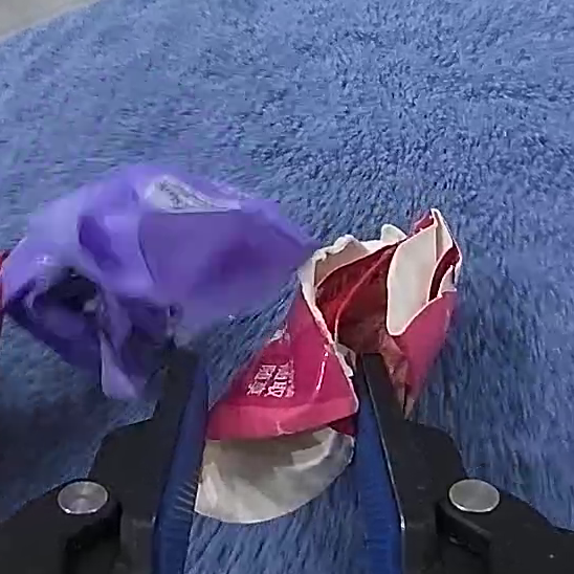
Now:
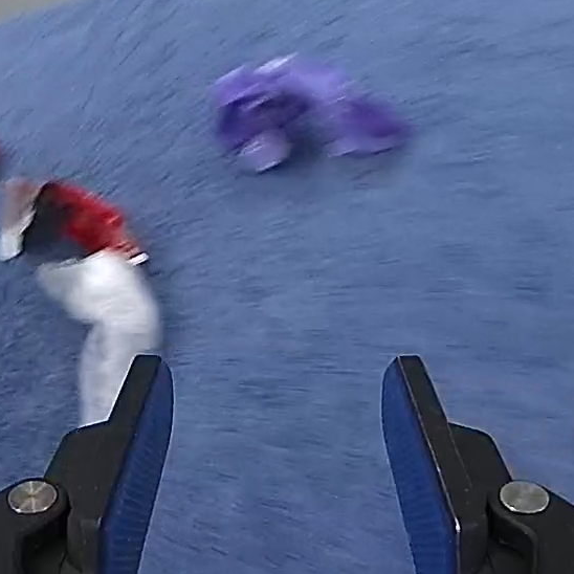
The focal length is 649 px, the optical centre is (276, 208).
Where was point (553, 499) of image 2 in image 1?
on the gripper
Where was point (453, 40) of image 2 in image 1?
[506, 137]
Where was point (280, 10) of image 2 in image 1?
[198, 82]
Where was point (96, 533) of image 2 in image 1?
on the gripper
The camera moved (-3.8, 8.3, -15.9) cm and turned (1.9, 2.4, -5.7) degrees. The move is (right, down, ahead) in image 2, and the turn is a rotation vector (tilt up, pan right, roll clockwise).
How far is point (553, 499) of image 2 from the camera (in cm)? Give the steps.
Same point in image 1: it moves with the camera, so can't triangulate
Depth ≈ 7.7 cm
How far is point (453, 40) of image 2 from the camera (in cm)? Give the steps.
Same point in image 1: (506, 137)
Lens distortion: too large to triangulate
Depth ≈ 33.4 cm
